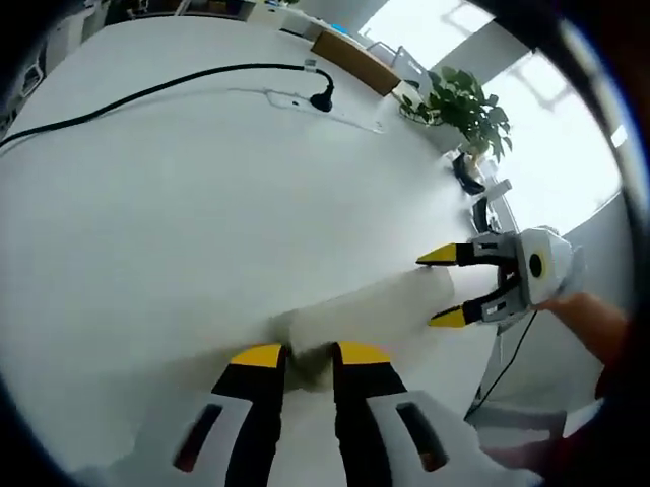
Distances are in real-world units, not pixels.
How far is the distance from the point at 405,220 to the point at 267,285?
8.79 inches

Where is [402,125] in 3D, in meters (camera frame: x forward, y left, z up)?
(0.523, -0.248, 0.353)

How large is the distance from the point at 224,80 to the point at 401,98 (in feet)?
1.961

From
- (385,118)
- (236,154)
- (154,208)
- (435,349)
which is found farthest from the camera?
(385,118)

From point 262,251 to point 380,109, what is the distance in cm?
53.0

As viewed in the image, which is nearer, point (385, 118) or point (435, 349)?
point (435, 349)

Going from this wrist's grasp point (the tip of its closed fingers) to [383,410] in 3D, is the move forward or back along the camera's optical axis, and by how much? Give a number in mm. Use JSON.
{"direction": "back", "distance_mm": 71}

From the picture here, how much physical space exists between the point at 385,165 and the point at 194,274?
1.036ft

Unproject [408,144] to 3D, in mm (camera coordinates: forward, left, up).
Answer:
(462, -228, 254)

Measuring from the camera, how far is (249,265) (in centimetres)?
14.6

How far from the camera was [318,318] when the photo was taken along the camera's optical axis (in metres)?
0.132

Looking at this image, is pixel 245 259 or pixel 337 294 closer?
pixel 245 259

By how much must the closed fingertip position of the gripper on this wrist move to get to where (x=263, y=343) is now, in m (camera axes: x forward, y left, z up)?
(0.005, 0.034, -0.015)

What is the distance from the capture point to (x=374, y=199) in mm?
261

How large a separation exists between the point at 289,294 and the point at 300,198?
0.090 metres

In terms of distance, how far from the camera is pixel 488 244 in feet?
0.602

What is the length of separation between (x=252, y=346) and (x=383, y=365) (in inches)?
3.31

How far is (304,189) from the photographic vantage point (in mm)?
203

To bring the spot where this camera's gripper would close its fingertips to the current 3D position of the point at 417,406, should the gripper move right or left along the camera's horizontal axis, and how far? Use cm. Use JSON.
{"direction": "right", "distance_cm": 3.6}

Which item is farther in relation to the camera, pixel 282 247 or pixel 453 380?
pixel 453 380

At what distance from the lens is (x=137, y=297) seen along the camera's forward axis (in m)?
0.095

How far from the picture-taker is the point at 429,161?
50.4cm

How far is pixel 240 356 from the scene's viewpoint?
8.9cm

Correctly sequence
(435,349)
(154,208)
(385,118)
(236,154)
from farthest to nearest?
(385,118)
(435,349)
(236,154)
(154,208)

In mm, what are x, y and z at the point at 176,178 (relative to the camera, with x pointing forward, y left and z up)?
(135, 111, 53)

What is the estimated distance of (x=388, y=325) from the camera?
0.163m

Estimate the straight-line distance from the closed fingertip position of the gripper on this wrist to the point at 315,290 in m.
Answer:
0.045
